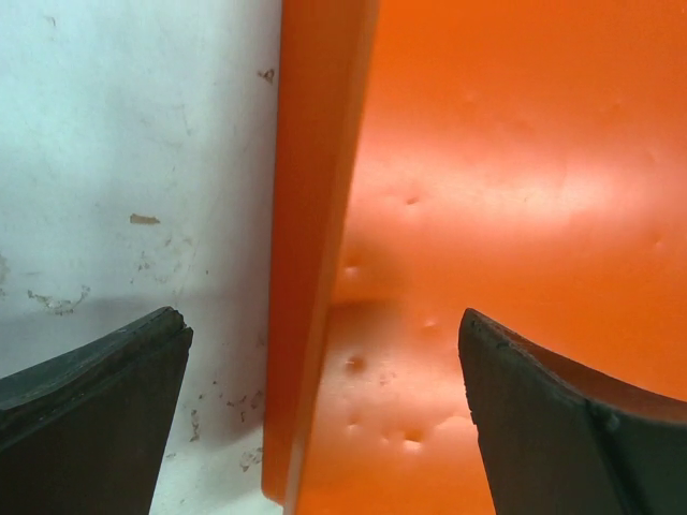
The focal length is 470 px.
distance from point (317, 425) to point (378, 368), in millimetres? Tell me briefly.
Answer: Looks like 30 mm.
distance camera point (251, 444)
Give it in millimetres. Answer in a sentence.
Answer: It's about 237 mm away.
Who is nearer to the camera, point (559, 491) or point (378, 368)? Answer in a sentence.
Answer: Point (559, 491) is nearer the lens.
Roughly how far is point (559, 491) from point (251, 444) in the actual scene, in millimetres? Tell me briefly.
Answer: ~187 mm
Please tell me whether point (529, 416) or point (537, 264) is farther from the camera. Answer in a sentence.
Answer: Point (537, 264), it's more distant.
At what distance from the camera does point (438, 75) appear, in millimetres? Tell me briefly.
Answer: Roughly 162 mm from the viewpoint.
Give an estimate of the distance between point (529, 416) and point (438, 75). Give it in millimetres. Answer in a sentence.
Answer: My estimate is 117 mm.
